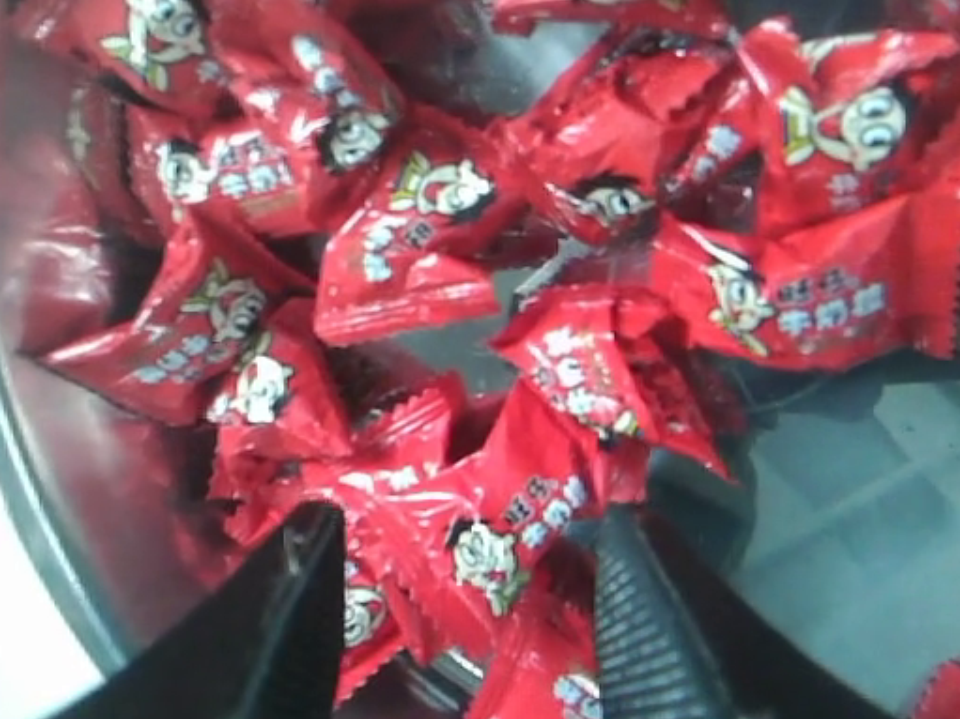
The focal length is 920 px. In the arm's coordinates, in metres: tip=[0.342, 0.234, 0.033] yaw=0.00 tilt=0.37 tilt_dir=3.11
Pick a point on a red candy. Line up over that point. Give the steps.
Red candy: pixel (493, 539)
Spot straight below the gripper: (532, 481)
Gap right in the picture: about -0.004 m
Gap up in the picture: about -0.008 m
Picture right, in the arm's axes = (cos(yaw), sin(yaw)) = (cos(0.00), sin(0.00)) = (1.000, 0.000)
Picture up, in the arm's axes = (-sin(yaw), cos(yaw)) = (0.000, 1.000)
Move = gap right * picture right + gap up * picture up = -0.004 * (1.000, 0.000) + (-0.008) * (0.000, 1.000) = (-0.004, -0.008) m
Target = tip + move = (0.342, 0.234) + (-0.004, -0.008) = (0.338, 0.226) m
Distance to move = sqrt((-0.004)^2 + (-0.008)^2) = 0.009 m
Lined up already (within 0.02 m)? 0.009 < 0.02, so yes
